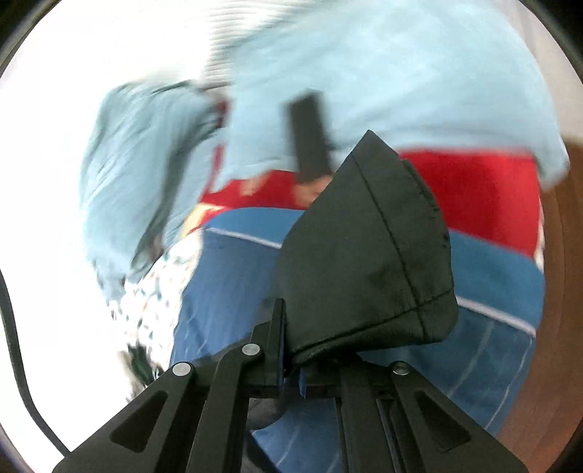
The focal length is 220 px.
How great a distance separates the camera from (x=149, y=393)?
2.02 inches

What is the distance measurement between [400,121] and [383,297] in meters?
0.177

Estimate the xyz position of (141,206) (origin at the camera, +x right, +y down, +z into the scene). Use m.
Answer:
(-0.314, -0.084, 0.413)

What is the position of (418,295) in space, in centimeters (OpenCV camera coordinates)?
(4.6, 1.7, 6.7)

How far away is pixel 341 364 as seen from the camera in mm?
73

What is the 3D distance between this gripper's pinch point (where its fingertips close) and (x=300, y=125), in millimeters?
240

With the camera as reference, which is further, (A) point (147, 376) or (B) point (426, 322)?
(A) point (147, 376)

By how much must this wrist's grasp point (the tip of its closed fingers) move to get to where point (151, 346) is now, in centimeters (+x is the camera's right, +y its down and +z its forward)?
(-32.8, 20.9, 31.0)

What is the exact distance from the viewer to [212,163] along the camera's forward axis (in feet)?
1.473

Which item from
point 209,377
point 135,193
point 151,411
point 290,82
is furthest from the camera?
point 135,193

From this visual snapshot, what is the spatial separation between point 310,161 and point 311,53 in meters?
0.174

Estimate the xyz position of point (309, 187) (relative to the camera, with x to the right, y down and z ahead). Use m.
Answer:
(0.025, -0.064, 0.246)

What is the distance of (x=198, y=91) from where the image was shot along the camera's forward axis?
14.68 inches

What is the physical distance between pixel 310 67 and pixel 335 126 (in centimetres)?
11.4

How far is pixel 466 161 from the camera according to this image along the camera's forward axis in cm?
12.5

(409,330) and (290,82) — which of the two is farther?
(290,82)

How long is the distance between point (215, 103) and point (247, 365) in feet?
1.698

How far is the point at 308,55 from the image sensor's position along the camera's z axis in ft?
0.778

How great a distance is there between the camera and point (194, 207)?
0.469 metres

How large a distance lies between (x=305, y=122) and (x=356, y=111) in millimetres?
77

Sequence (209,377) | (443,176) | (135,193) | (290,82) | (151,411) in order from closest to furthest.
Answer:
(151,411)
(209,377)
(443,176)
(290,82)
(135,193)

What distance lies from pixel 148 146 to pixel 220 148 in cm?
15.9

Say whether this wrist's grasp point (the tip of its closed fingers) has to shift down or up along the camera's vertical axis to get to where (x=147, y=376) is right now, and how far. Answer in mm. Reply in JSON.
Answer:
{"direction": "down", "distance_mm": 288}

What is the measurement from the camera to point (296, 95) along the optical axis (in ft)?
0.879

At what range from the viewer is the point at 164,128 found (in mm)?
366

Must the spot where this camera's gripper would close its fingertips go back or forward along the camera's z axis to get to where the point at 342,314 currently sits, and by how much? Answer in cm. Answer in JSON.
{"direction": "back", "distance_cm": 4.9}

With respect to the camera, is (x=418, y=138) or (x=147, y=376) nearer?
(x=418, y=138)
